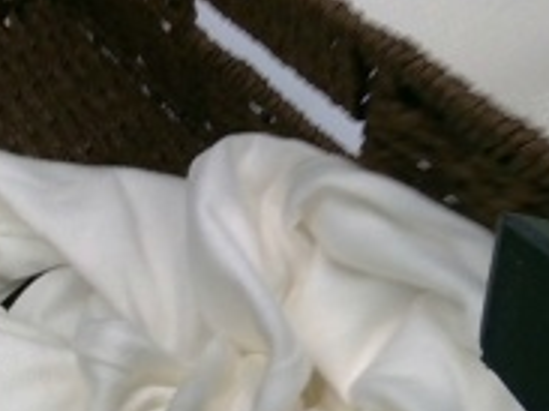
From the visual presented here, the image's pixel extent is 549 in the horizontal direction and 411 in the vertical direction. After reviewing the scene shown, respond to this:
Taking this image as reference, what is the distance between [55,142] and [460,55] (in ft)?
0.60

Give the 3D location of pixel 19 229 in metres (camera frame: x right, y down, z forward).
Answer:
(-0.095, 0.009, 0.232)

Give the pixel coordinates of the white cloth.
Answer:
(235, 349)

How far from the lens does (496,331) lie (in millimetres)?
101

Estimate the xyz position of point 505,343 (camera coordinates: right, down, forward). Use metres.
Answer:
(0.032, 0.020, 0.100)

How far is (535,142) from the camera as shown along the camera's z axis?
0.480 ft

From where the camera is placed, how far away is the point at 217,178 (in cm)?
19.6

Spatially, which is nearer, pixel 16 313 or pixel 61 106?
pixel 16 313

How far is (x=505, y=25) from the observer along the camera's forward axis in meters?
0.30

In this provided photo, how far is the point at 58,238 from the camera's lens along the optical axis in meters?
0.22

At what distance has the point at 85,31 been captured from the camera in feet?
1.05

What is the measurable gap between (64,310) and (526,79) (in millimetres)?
208

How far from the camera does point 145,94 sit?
11.75 inches

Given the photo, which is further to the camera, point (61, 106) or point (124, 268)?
point (61, 106)

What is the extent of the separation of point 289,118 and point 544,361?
14.3 cm

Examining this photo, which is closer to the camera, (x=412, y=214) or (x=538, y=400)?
(x=538, y=400)

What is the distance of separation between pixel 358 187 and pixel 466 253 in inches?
1.26

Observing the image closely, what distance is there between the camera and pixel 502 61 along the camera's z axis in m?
0.29
